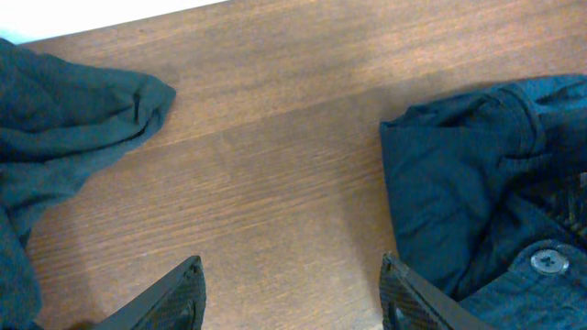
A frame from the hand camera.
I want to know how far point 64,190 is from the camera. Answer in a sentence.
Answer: The z-distance from the camera to point 64,190 is 261 millimetres.
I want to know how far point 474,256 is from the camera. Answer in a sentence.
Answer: The z-distance from the camera to point 474,256 is 230 millimetres.
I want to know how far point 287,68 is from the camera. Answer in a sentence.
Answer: The z-distance from the camera to point 287,68 is 330 millimetres.
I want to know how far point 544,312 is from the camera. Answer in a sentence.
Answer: The z-distance from the camera to point 544,312 is 184 millimetres.
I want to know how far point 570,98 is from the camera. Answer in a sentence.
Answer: The z-distance from the camera to point 570,98 is 340 millimetres.
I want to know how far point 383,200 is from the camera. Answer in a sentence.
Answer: The z-distance from the camera to point 383,200 is 313 millimetres.
